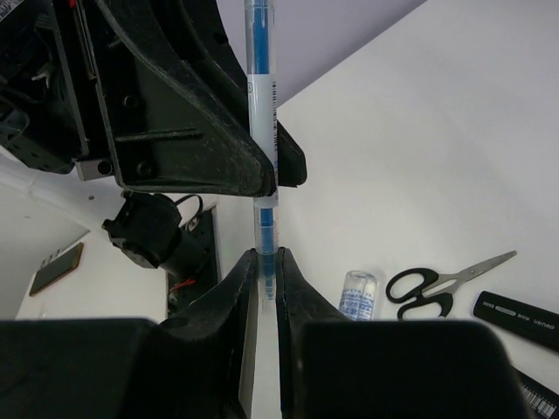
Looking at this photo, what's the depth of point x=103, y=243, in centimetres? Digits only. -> 77.5
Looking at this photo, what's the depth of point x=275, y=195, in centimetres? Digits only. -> 13.1
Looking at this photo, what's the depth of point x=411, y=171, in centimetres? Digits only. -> 40.5
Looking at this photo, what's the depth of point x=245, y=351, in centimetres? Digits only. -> 8.1
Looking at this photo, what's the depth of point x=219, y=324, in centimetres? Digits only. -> 7.1
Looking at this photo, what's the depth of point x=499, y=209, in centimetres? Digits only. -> 32.3
